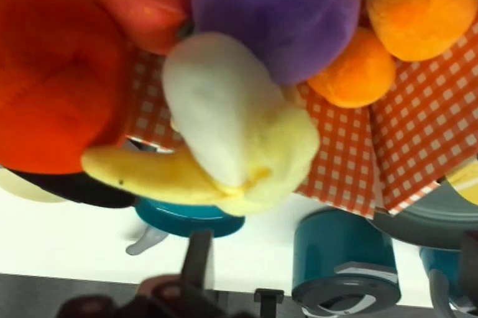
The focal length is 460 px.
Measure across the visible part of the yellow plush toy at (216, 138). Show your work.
Actual size ≈ 7.0 cm
Edge pixels: (164, 201), (269, 77)
Apparent size = √((269 - 164)² + (201 - 77)²) = 162 px
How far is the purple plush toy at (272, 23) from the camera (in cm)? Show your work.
Actual size ≈ 6.6 cm
Edge pixels: (194, 23), (356, 23)
Apparent size = 356 - 194 = 162 px
Distance = focal length × actual size / apparent size = 460 × 6.6 / 162 = 18.7 cm
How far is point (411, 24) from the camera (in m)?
0.24
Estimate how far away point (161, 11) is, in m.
0.20
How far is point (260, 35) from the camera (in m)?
0.18
